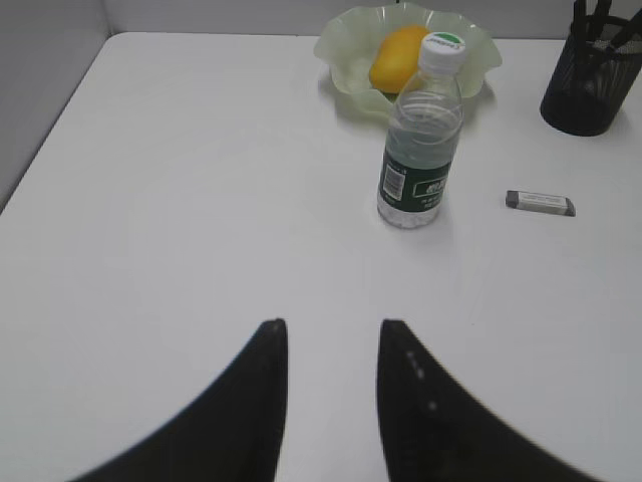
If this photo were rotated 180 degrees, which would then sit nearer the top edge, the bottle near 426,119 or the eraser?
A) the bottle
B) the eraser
B
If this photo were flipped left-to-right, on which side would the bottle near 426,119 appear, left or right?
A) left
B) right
A
